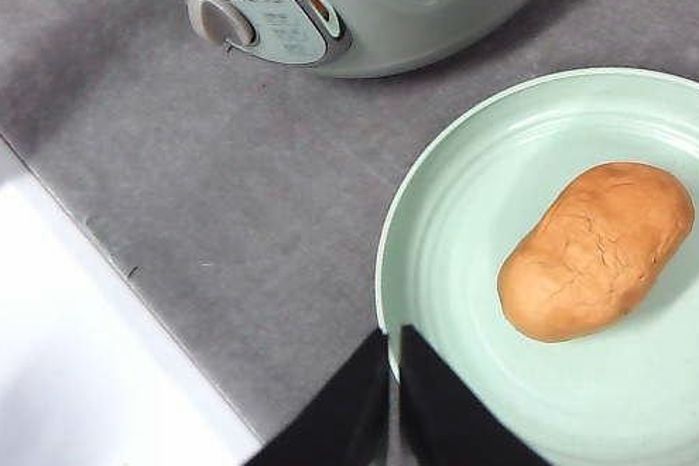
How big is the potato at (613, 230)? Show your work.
True size ~ 8.8 cm
Opposite edges: (527, 335), (664, 171)
Size in the image = sqrt((664 - 527)**2 + (335 - 171)**2) = 214 px
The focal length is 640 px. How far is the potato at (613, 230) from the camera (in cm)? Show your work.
Distance = focal length * true size / size in the image = 640 * 8.8 / 214 = 26.3 cm
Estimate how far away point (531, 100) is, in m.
0.324
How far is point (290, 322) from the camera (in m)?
0.348
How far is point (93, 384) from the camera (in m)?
0.373
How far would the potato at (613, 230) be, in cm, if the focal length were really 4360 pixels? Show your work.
Distance = focal length * true size / size in the image = 4360 * 8.8 / 214 = 179.3 cm
